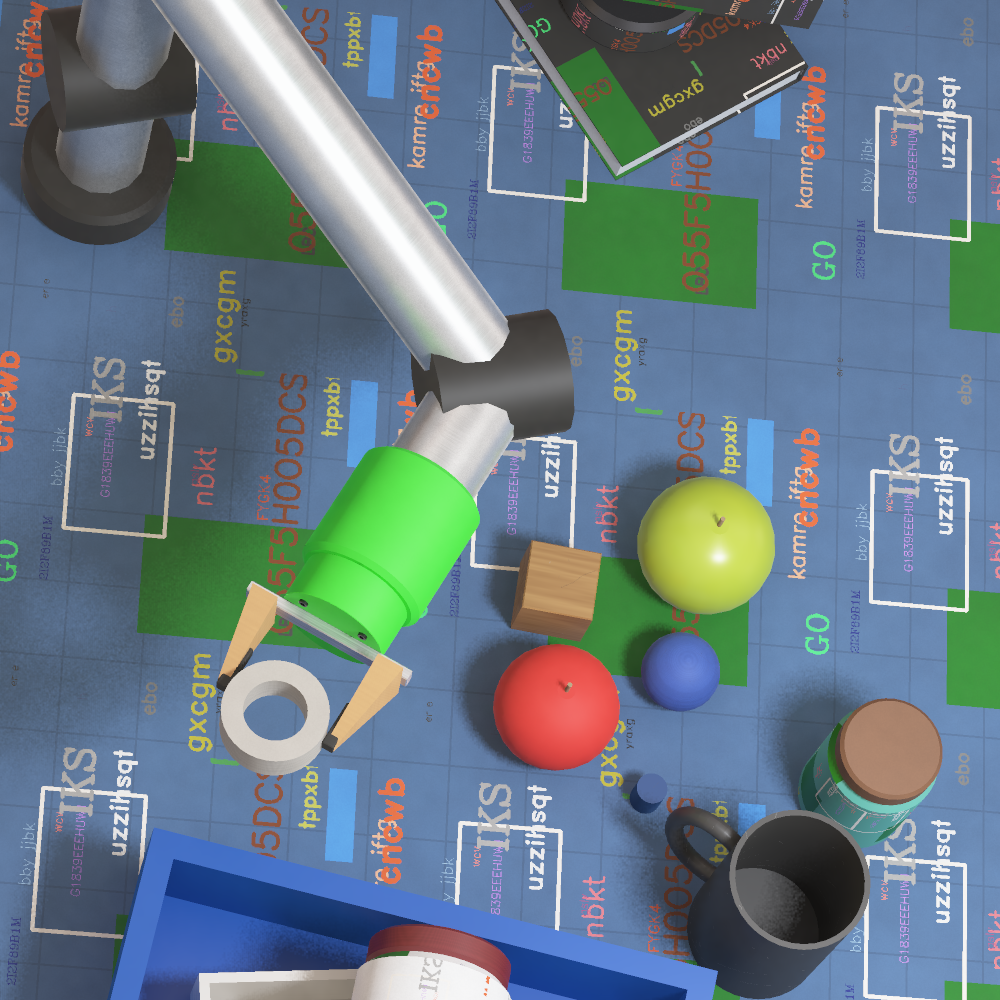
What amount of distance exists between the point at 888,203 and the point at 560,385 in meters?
0.356

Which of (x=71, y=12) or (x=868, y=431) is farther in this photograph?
(x=868, y=431)

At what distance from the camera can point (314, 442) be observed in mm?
2496

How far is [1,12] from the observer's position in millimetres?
2551

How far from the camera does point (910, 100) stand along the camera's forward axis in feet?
8.611

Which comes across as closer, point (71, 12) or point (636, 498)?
point (71, 12)

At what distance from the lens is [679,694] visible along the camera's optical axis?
8.020 feet

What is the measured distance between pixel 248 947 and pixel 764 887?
28.1 centimetres

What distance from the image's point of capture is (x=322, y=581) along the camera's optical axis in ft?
7.413

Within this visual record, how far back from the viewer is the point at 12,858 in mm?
2391

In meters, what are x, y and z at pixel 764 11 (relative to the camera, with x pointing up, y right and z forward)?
(0.273, 0.148, 2.550)

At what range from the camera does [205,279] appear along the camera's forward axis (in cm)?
251.7

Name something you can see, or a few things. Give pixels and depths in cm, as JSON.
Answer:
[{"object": "mug", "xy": [771, 897], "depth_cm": 244.7}]

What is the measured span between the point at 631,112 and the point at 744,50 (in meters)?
0.079

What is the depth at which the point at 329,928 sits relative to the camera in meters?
2.386

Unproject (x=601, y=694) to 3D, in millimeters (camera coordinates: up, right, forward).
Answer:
(-103, 54, 2413)

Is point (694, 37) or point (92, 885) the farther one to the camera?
point (694, 37)

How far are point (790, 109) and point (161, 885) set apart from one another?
0.612 meters
